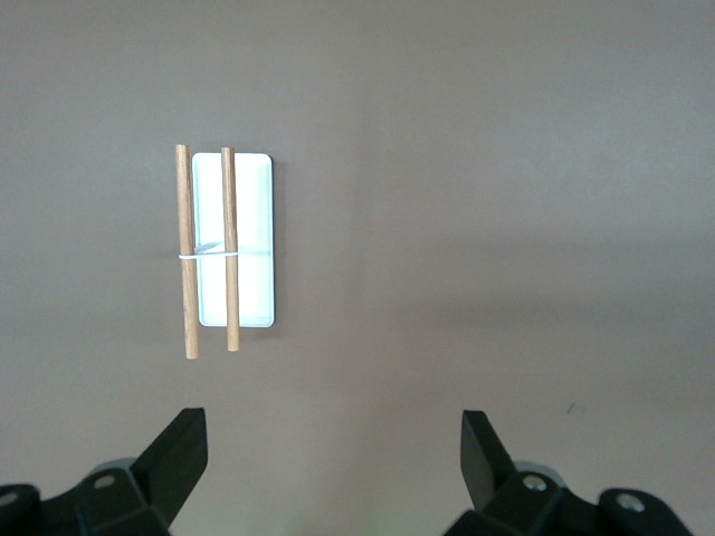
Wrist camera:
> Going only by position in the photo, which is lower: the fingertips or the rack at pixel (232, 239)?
The fingertips.
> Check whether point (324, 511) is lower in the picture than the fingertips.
Yes.
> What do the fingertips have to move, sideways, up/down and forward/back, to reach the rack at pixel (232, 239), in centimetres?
Left 14.0 centimeters; up 7.1 centimeters; forward 34.7 centimeters.
